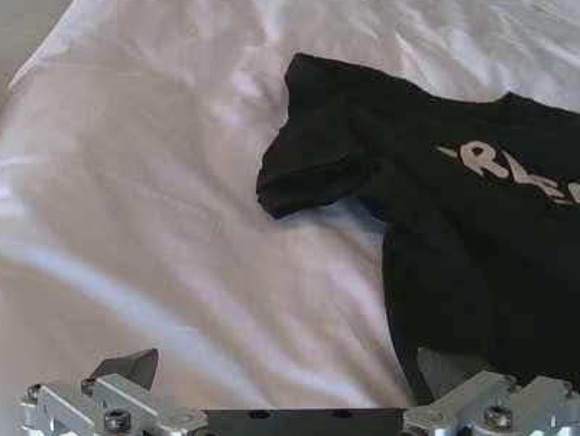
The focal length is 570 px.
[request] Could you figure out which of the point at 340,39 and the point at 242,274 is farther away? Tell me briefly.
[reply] The point at 340,39 is further away.
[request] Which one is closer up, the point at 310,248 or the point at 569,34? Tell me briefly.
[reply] It's the point at 310,248.
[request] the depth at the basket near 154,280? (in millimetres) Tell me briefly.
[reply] I can't see the basket here.
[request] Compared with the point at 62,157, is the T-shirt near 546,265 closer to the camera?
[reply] No
